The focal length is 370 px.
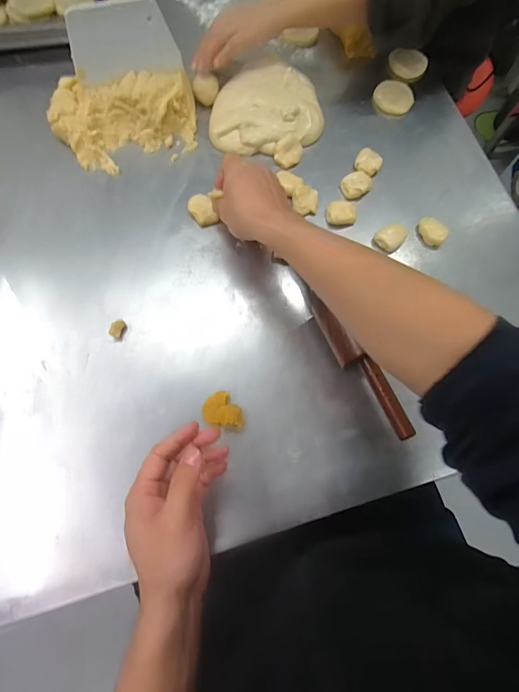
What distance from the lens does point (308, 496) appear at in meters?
0.429

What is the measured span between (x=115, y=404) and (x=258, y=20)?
0.607 metres

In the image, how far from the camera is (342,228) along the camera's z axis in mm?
558

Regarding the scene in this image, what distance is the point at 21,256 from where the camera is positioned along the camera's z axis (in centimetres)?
50.8

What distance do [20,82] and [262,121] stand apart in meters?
0.431

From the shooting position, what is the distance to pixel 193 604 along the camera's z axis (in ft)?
1.026

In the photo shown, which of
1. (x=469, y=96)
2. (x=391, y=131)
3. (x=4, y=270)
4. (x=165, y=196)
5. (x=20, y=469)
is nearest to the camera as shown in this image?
(x=20, y=469)

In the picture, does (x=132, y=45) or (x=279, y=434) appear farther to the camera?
(x=132, y=45)

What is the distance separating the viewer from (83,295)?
499 millimetres

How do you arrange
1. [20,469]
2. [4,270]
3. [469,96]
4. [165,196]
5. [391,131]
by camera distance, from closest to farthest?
1. [20,469]
2. [4,270]
3. [165,196]
4. [391,131]
5. [469,96]

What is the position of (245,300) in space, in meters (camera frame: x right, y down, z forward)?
(-0.019, -0.062, 0.504)

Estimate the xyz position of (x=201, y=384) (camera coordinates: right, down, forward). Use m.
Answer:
(-0.072, 0.048, 0.465)

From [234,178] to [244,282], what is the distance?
5.43 inches

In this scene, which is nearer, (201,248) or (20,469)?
(20,469)

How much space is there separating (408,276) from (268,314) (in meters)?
0.204

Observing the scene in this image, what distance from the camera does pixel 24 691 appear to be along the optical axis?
1.036 metres

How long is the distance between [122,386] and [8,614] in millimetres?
252

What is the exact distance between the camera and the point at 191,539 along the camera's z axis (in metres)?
0.299

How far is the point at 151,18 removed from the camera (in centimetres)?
50.8

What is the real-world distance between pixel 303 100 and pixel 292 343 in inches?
15.73

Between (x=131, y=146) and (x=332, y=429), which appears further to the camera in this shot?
(x=131, y=146)

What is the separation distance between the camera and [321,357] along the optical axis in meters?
0.488

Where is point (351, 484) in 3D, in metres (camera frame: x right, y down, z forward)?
(0.108, 0.162, 0.433)
